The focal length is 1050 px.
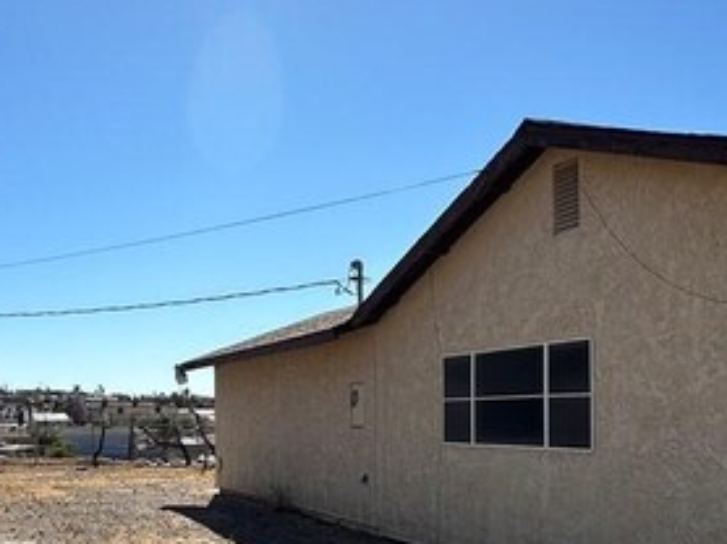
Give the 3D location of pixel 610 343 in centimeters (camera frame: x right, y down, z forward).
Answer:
(213, 66, 958)

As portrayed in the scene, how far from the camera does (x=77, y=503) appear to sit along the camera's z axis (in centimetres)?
1688

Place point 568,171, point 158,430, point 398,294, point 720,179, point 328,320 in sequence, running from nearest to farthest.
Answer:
point 720,179 → point 568,171 → point 398,294 → point 328,320 → point 158,430

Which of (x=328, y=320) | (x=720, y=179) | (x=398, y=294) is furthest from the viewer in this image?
(x=328, y=320)

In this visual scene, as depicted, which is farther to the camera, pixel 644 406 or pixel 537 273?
pixel 537 273

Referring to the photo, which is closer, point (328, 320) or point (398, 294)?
point (398, 294)

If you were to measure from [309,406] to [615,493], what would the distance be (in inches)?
305

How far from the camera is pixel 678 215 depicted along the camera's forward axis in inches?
353

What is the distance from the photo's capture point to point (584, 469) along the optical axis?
9.80 meters

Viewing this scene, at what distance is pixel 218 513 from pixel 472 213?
7078 millimetres

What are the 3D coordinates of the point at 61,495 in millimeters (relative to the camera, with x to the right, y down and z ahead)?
(-5496, 4068, 18359)

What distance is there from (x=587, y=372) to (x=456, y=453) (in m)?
2.50

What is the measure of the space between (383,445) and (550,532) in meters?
3.91

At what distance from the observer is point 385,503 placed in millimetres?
13650

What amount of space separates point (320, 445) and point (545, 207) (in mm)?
6619

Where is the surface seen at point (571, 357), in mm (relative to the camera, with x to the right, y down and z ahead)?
(1909, 824, 10153)

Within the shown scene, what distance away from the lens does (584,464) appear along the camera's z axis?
32.1ft

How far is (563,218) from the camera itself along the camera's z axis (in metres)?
10.5

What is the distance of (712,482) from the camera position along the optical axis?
27.5ft

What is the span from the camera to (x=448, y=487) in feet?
39.5

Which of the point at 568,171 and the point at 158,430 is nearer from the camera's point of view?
the point at 568,171

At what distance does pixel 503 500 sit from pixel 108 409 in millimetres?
46420

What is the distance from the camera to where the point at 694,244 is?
346 inches
